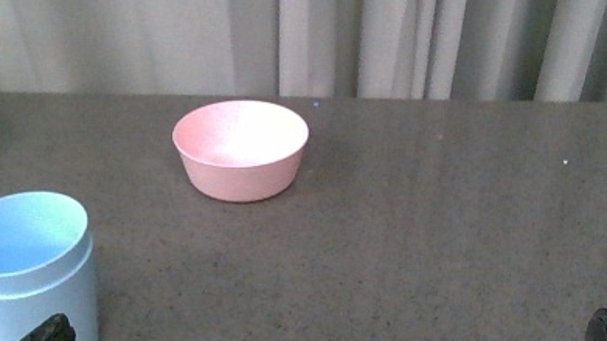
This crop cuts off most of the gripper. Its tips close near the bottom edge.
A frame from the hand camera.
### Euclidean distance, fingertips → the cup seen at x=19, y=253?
33.3cm.

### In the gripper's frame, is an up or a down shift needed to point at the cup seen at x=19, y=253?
Down.

